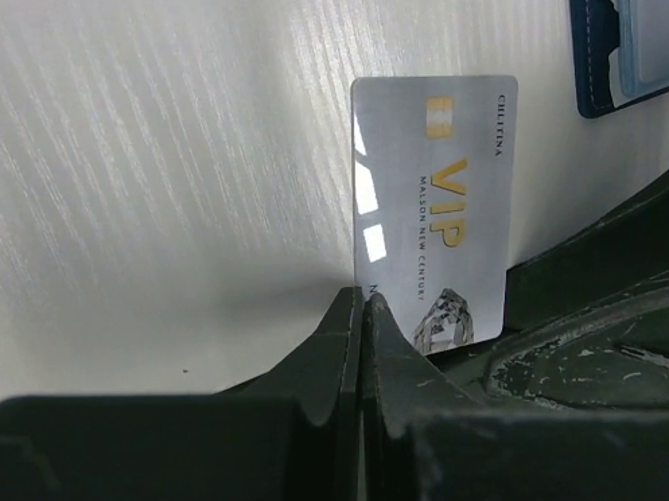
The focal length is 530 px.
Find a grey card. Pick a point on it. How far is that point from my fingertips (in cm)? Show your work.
Where the fingertips would meet: pixel (360, 307), depth ≈ 14.9 cm
Grey card: pixel (432, 136), depth ≈ 14.8 cm
Ahead = object depth - fingertip depth = 14.8 - 14.9 = -0.1 cm
Right of the fingertips ≈ 2.0 cm
Down from the fingertips ≈ -4.8 cm
Straight-line distance = √(ahead² + right² + down²) = √((-0.1)² + 2.0² + (-4.8)²) = 5.2 cm
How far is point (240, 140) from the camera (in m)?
0.127
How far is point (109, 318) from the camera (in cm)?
12.5
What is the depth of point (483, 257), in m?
0.168
